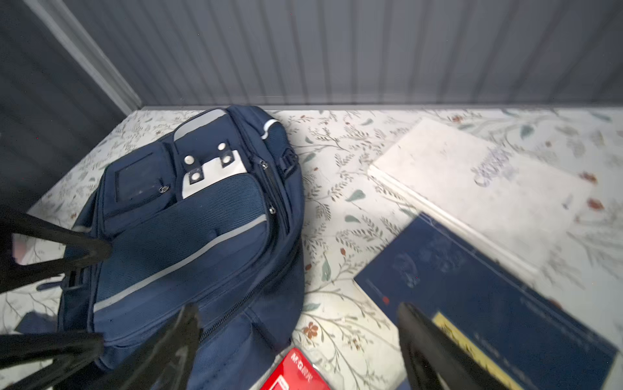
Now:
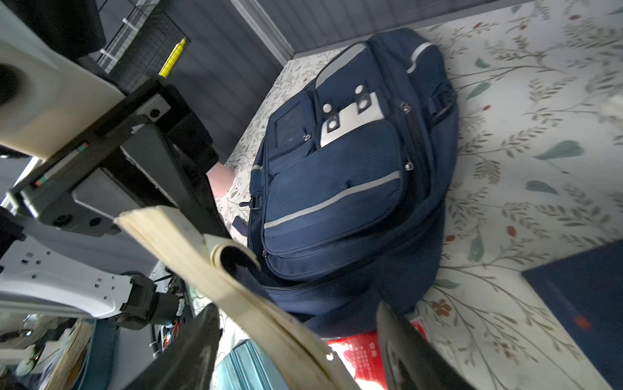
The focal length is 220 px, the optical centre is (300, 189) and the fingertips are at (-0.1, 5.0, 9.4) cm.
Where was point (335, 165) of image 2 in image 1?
[202, 215]
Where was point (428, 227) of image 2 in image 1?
[292, 258]
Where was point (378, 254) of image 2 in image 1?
[254, 295]
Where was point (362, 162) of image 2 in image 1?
[229, 210]
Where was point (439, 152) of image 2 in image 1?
[292, 198]
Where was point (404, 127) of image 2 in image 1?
[264, 179]
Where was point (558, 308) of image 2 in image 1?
[374, 296]
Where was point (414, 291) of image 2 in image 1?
[289, 323]
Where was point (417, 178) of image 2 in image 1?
[279, 219]
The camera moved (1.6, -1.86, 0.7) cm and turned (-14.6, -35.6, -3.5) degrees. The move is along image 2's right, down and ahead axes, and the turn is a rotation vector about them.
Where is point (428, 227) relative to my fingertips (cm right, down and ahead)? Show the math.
In image 1: (292, 258)
Lens distortion: small, but non-square pixels can throw off triangulation
Depth by eye ≈ 21.7 cm
Right of the camera ≈ 12.7 cm
Down from the camera ≈ 3.4 cm
Offset = (right, down, depth) - fingertips = (12.7, 3.4, 21.7) - (-0.1, 5.0, 9.4) = (12.8, -1.6, 12.3) cm
Is that point where the fingertips would close? no
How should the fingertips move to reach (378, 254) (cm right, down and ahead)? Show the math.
In image 1: (254, 295)
Lens distortion: small, but non-square pixels can throw off triangulation
Depth by eye ≈ 21.3 cm
Right of the camera ≈ 7.6 cm
Down from the camera ≈ 5.9 cm
Offset = (right, down, depth) - fingertips = (7.6, 5.9, 21.3) - (-0.1, 5.0, 9.4) = (7.7, 0.9, 11.9) cm
Is that point where the fingertips would close? no
